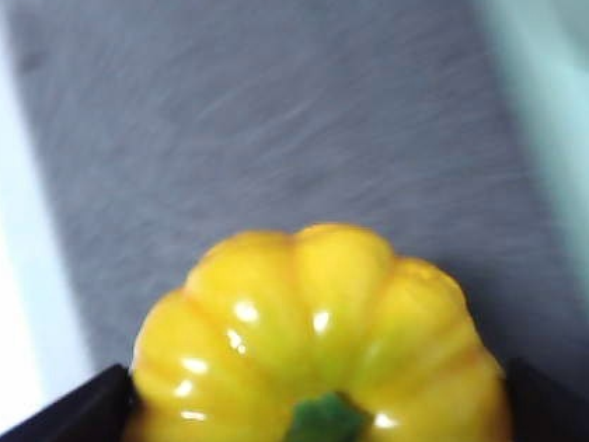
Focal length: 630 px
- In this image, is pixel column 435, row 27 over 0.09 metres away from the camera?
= Yes
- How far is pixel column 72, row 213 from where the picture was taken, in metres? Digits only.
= 0.216
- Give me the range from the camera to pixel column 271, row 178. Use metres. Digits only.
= 0.213
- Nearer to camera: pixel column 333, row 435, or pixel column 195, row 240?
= pixel column 333, row 435
